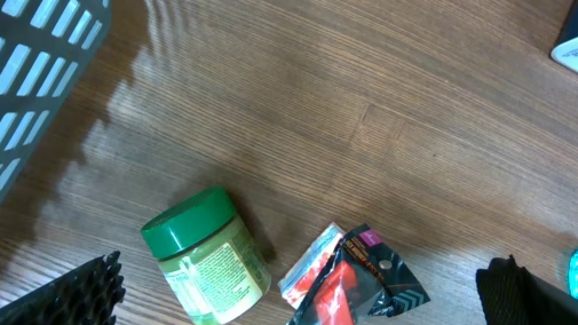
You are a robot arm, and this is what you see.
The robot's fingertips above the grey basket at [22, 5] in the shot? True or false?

False.

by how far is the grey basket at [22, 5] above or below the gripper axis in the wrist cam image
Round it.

Up: 6 cm.

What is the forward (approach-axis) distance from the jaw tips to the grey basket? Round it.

9 cm.

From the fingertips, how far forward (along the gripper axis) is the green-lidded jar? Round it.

12 cm.

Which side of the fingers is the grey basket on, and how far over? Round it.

Left: 12 cm.

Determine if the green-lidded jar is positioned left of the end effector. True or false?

True.

